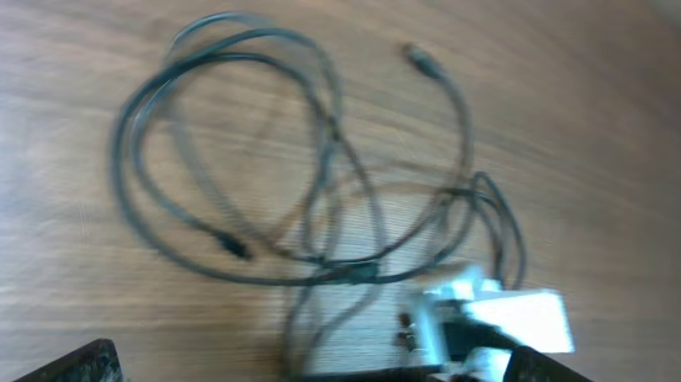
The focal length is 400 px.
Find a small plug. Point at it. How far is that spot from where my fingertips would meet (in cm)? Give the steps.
Where the fingertips would meet: pixel (312, 364), depth ≈ 9.5 cm
Small plug: pixel (418, 57), depth ≈ 30.7 cm
Ahead = object depth - fingertip depth = 30.7 - 9.5 = 21.2 cm
Right of the fingertips ≈ 8.0 cm
Down from the fingertips ≈ -16.1 cm
Straight-line distance = √(ahead² + right² + down²) = √(21.2² + 8.0² + (-16.1)²) = 27.8 cm
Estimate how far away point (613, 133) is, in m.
0.448
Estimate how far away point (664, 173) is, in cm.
50.7
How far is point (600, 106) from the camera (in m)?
0.434
